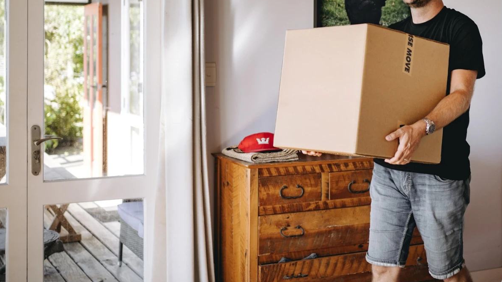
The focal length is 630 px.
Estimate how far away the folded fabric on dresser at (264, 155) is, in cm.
274.4
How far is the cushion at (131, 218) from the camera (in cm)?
293.4
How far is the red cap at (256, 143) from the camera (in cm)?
280.3
